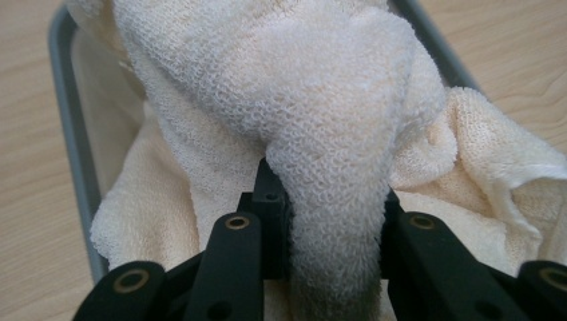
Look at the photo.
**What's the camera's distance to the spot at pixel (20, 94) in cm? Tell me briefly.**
24.2 cm.

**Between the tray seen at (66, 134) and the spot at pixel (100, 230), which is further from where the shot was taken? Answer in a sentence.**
It's the tray seen at (66, 134).

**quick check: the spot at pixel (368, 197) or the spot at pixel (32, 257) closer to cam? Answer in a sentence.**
The spot at pixel (368, 197) is nearer the lens.

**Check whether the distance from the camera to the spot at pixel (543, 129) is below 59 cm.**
yes

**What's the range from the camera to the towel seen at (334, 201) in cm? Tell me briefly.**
7.6 cm or so.

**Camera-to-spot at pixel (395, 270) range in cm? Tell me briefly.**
7.5 cm.

